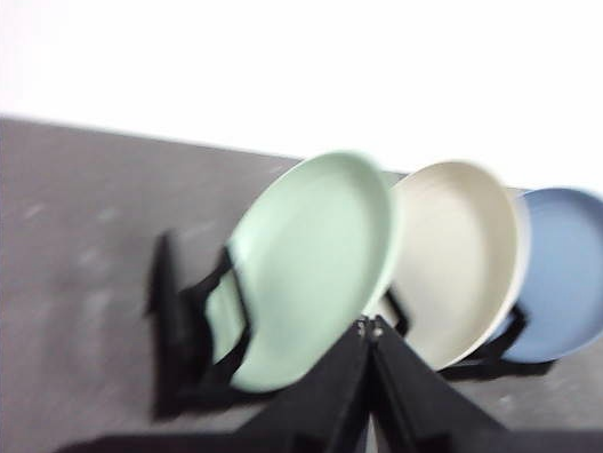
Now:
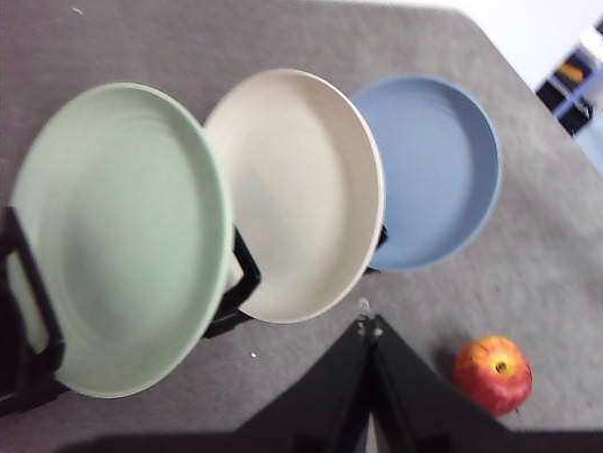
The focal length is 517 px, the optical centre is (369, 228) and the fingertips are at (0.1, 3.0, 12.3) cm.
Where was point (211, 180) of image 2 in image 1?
[384, 213]
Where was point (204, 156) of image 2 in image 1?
[382, 194]
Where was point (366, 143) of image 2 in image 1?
[508, 212]
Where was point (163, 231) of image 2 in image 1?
[336, 267]
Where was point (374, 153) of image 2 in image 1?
[514, 220]
